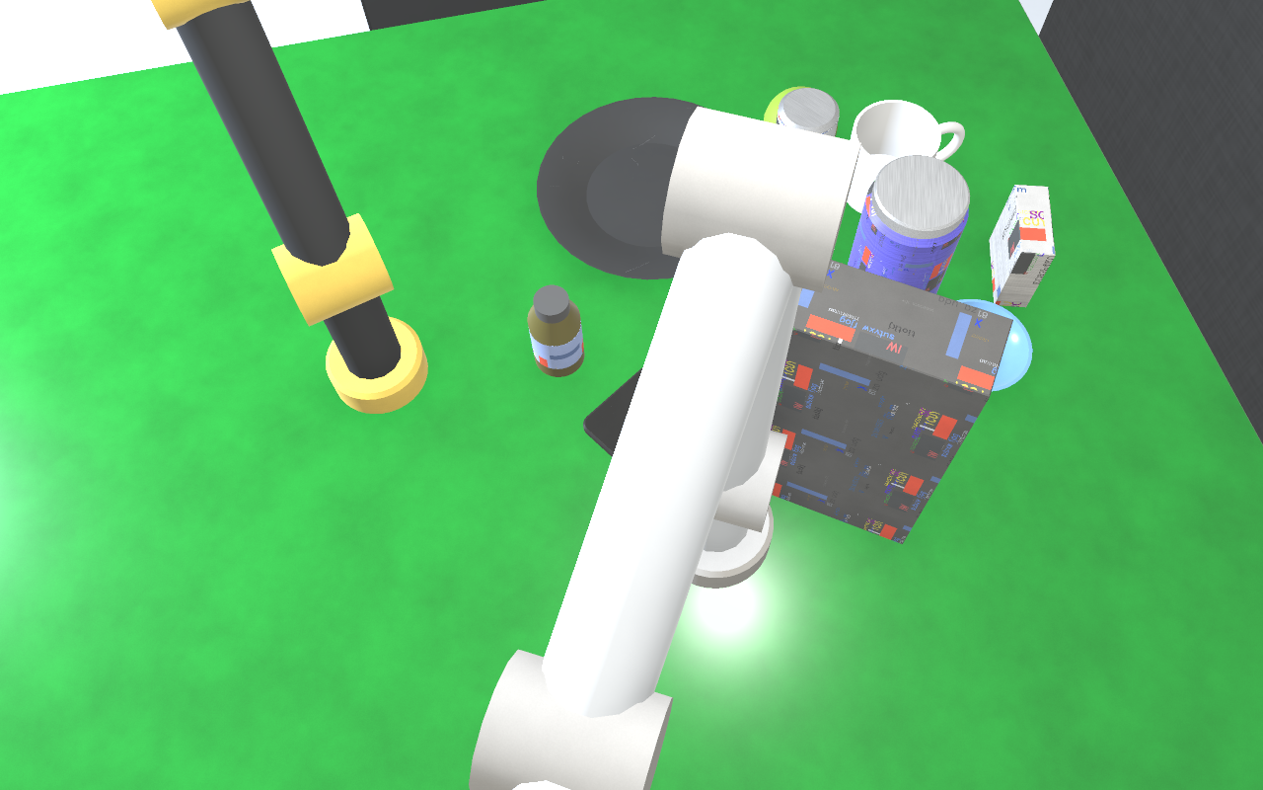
What's the distance between the box at pixel [880, 396] and the jar at pixel [912, 221], in centimeters? Leave out the unit.
=> 22.8
What distance separates the point at [1010, 90] from the bottle at pixel [556, 332], in centimeters? Leave out the unit.
=> 56.6
Guess how far the box at pixel [880, 396] is from the lens. Use centimeters. Leave out the unit.
=> 70.7
